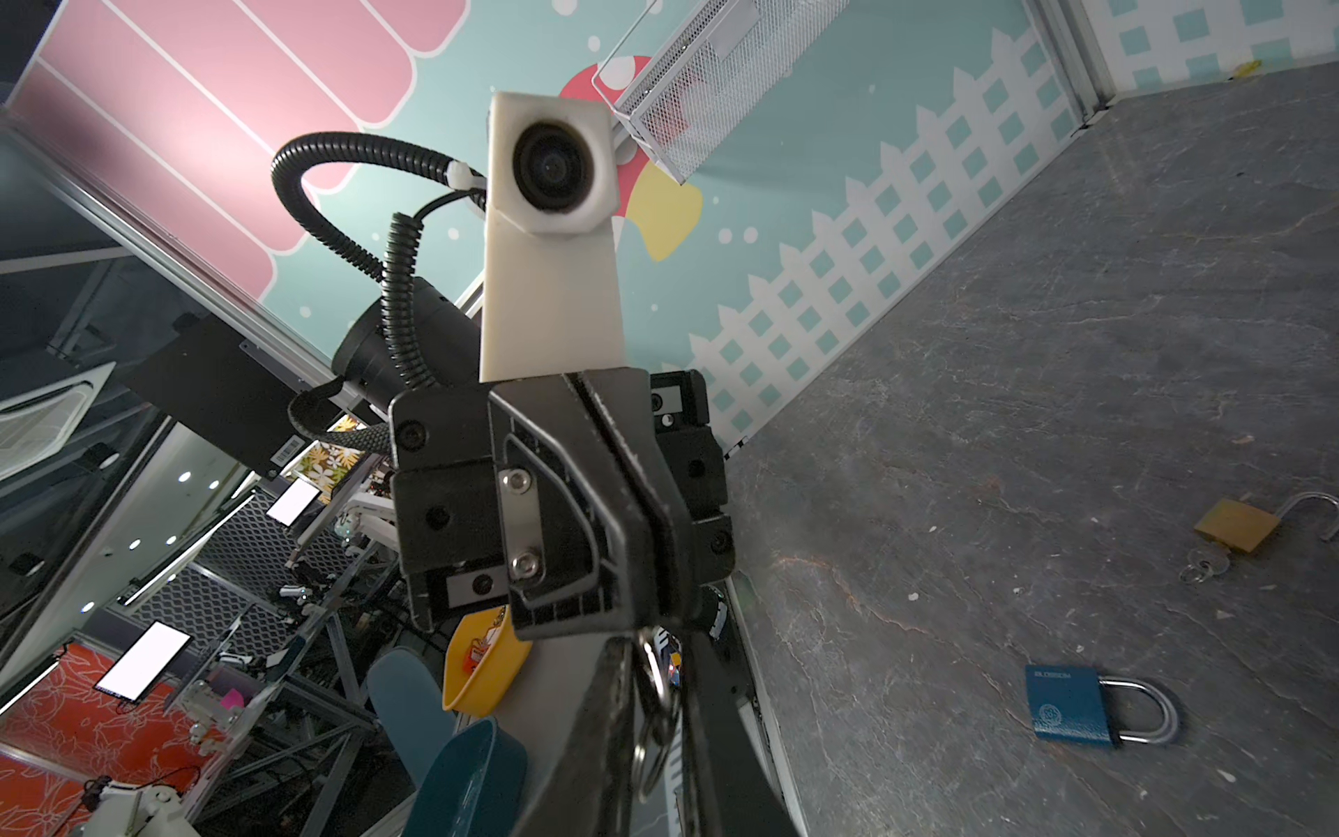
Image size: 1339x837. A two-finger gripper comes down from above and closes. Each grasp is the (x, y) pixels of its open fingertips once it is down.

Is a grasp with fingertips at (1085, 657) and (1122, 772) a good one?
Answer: Yes

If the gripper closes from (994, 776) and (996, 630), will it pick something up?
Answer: No

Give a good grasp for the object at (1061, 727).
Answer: [[1089, 655], [1117, 776]]

